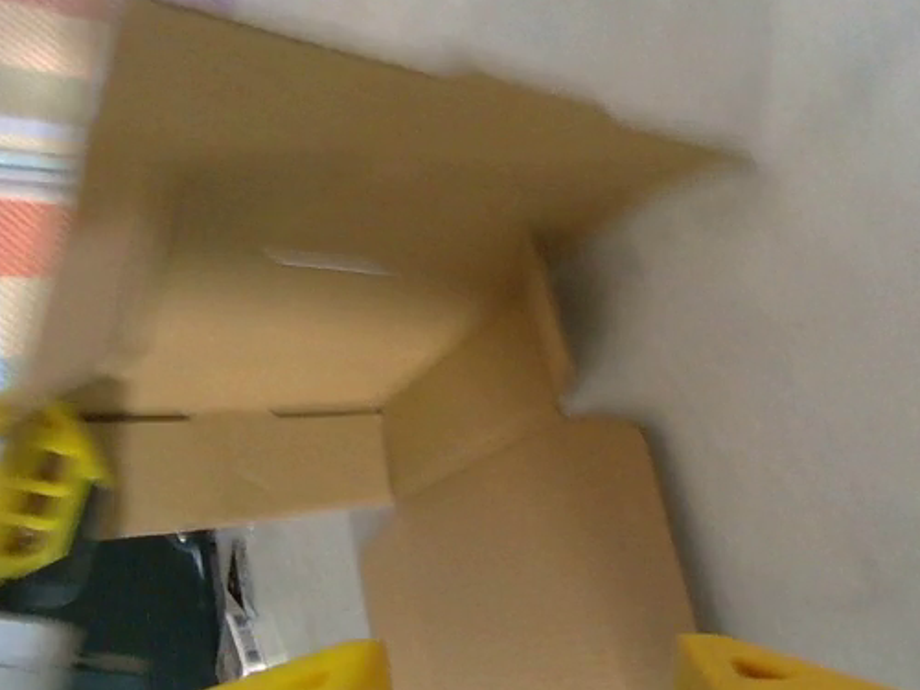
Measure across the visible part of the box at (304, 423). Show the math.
Real span ~ 17.8 cm
Endpoints: (31, 359), (661, 507)
Apparent span = sqrt((661 - 31)**2 + (507 - 359)**2) = 647 px
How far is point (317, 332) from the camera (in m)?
0.263
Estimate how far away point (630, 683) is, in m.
0.239
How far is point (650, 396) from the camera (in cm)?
22.3
